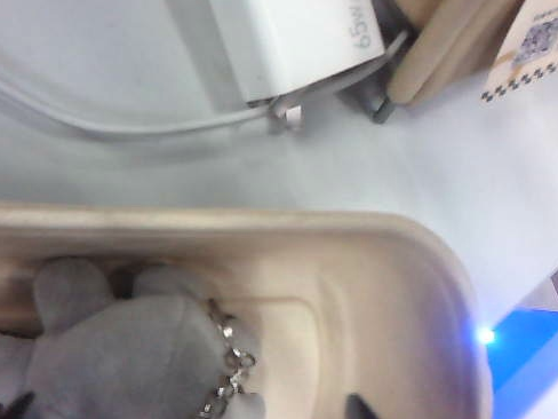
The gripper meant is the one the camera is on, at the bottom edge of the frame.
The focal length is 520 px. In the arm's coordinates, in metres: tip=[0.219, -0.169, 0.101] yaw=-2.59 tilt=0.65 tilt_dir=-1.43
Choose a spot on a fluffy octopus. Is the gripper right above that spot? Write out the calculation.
Fluffy octopus: at (113, 370)
Where the gripper would land: (168, 366)
Gap right in the picture ≈ -0.012 m
Gap up in the picture ≈ 0.000 m
Picture right, in the arm's axes = (cos(yaw), sin(yaw)) = (cos(-2.59), sin(-2.59)) = (-0.852, -0.524)
Picture up, in the arm's axes = (-sin(yaw), cos(yaw)) = (0.524, -0.852)
Move = gap right · picture right + gap up · picture up = -0.012 · (-0.852, -0.524) + 0.000 · (0.524, -0.852) = (0.010, 0.006) m
Target = tip + move = (0.219, -0.169) + (0.010, 0.006) = (0.229, -0.163) m
Length of the move = √(0.010² + 0.006²) = 0.012 m
Lined up (within 0.02 m)? 0.012 < 0.02, so yes
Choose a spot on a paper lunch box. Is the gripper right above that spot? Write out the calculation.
Paper lunch box: at (415, 260)
Where the gripper would land: (168, 366)
Gap right in the picture ≈ 0.076 m
Gap up in the picture ≈ 0.025 m
Picture right, in the arm's axes = (cos(yaw), sin(yaw)) = (cos(-2.59), sin(-2.59)) = (-0.852, -0.524)
Picture up, in the arm's axes = (-sin(yaw), cos(yaw)) = (0.524, -0.852)
Move = gap right · picture right + gap up · picture up = 0.076 · (-0.852, -0.524) + 0.025 · (0.524, -0.852) = (-0.052, -0.061) m
Target = tip + move = (0.219, -0.169) + (-0.052, -0.061) = (0.167, -0.230) m
Length of the move = √((-0.052)² + (-0.061)²) = 0.080 m
Lined up (within 0.02 m)? 0.080 ≥ 0.02, so no
